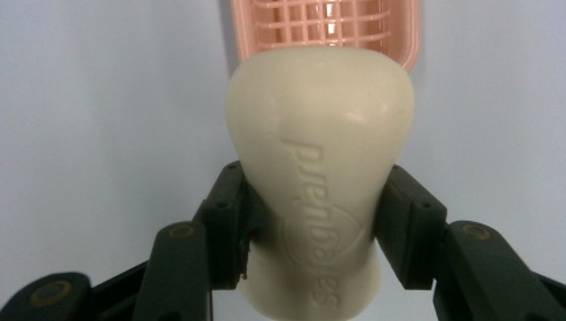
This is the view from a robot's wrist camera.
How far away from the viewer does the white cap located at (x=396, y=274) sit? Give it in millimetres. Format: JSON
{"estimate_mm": null}
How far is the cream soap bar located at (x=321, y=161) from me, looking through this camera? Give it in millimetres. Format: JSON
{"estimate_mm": 75}
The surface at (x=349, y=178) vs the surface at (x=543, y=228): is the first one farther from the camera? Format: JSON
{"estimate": false}
